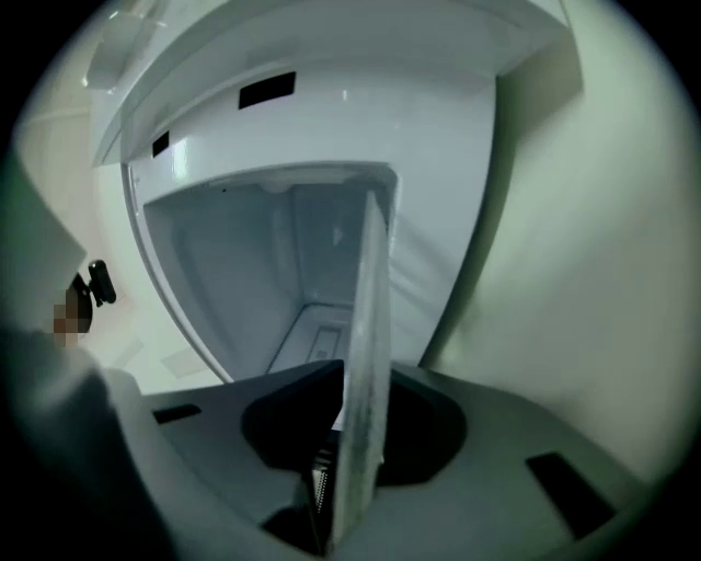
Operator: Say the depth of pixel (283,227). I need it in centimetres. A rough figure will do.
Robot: Around 27 cm
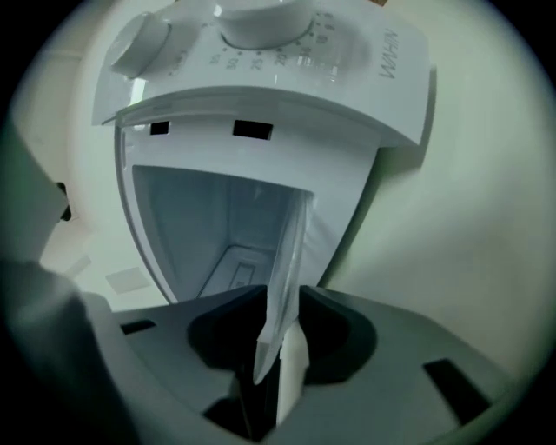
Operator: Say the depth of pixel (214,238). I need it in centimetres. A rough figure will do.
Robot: Around 31 cm
